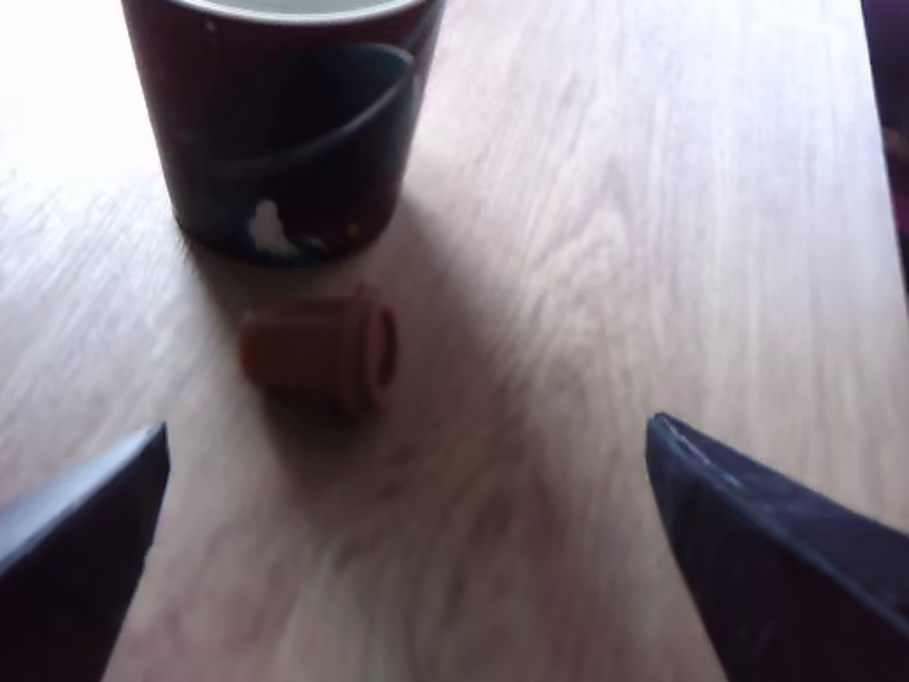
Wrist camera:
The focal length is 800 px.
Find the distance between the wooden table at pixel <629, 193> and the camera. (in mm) roughly 260 millimetres
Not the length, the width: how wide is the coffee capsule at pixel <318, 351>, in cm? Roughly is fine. roughly 4 centimetres
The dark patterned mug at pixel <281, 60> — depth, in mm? roughly 169 millimetres
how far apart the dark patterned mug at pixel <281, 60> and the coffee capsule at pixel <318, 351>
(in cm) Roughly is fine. roughly 6 centimetres
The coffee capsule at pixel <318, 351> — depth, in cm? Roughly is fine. roughly 18 centimetres
